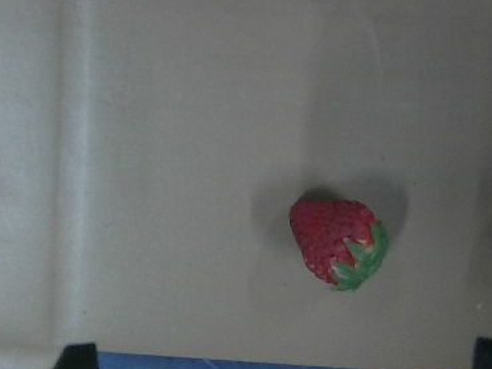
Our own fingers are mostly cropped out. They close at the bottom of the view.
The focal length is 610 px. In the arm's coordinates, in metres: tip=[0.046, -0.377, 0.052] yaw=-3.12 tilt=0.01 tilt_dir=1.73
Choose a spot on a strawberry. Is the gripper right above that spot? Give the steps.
Strawberry: at (341, 240)
Going straight down, the gripper lands at: (268, 255)
Gap right in the image ≈ 0.024 m
Gap up in the image ≈ 0.014 m
Image right, in the arm's axes = (cos(yaw), sin(yaw)) = (cos(-3.12), sin(-3.12)) = (-1.000, -0.022)
Image up, in the arm's axes = (-sin(yaw), cos(yaw)) = (0.022, -1.000)
Move = gap right × image right + gap up × image up = 0.024 × (-1.000, -0.022) + 0.014 × (0.022, -1.000) = (-0.024, -0.015) m
Goal = tip + move = (0.046, -0.377) + (-0.024, -0.015) = (0.022, -0.392) m
Distance to move = √((-0.024)² + (-0.015)²) = 0.028 m
Lined up (within 0.02 m)? 0.028 ≥ 0.02, so no
